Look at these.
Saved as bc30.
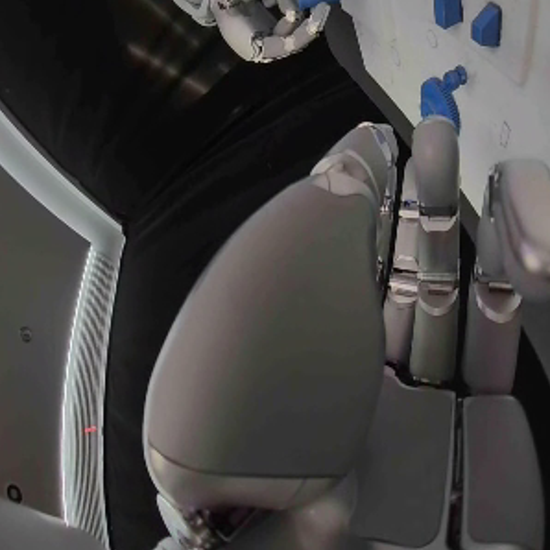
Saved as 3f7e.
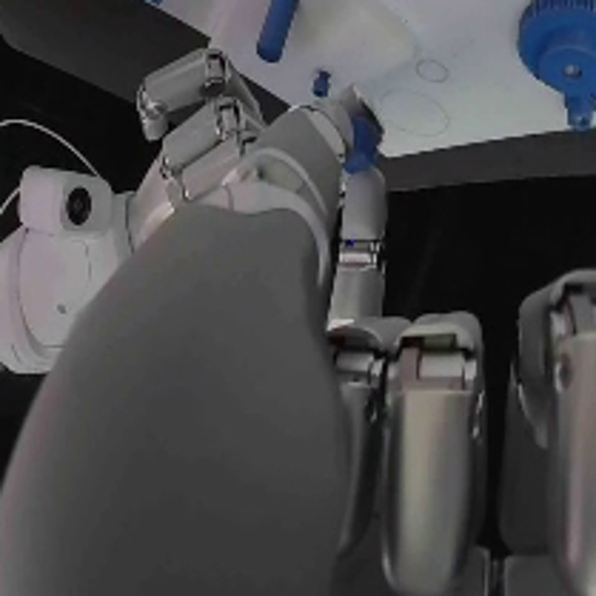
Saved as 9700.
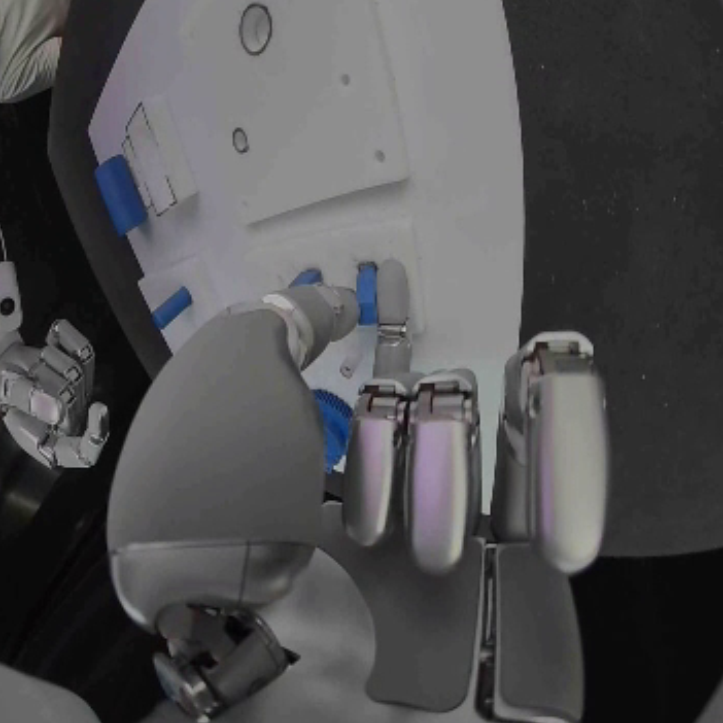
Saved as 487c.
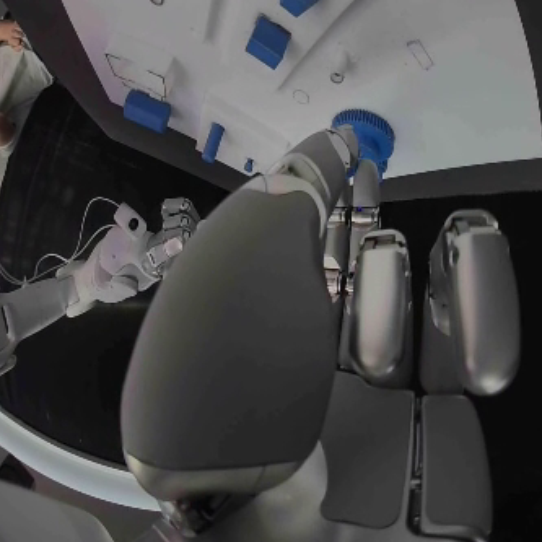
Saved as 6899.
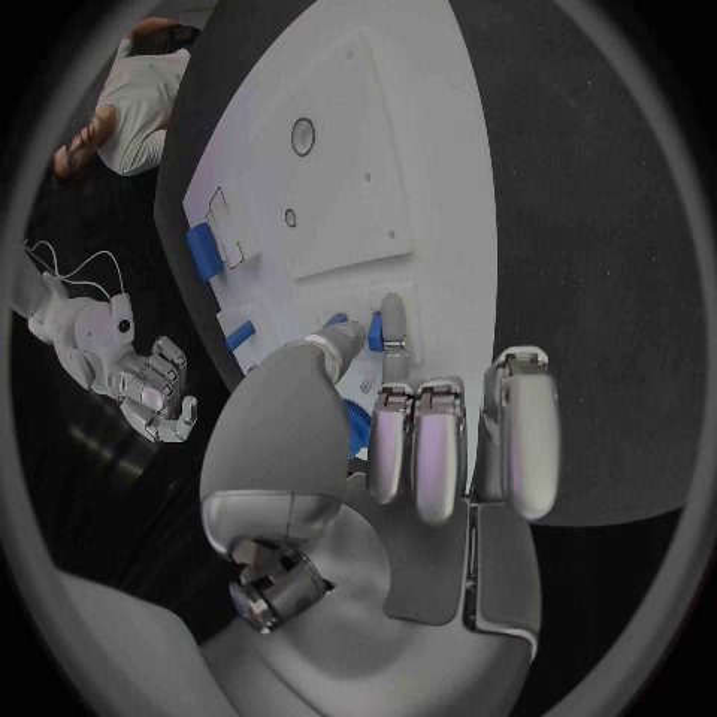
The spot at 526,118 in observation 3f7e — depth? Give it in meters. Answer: 0.24 metres
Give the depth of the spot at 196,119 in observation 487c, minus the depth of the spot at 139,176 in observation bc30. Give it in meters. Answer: -1.00 metres
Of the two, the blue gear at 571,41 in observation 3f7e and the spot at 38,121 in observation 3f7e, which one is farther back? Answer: The spot at 38,121 in observation 3f7e
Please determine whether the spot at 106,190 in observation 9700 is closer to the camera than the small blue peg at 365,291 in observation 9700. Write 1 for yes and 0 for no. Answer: 0
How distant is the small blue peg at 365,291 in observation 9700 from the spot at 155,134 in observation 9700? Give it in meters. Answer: 0.17 metres
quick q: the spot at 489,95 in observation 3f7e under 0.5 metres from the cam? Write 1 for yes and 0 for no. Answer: 1
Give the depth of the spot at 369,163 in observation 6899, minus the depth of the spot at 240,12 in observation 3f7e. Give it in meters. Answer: -0.14 metres
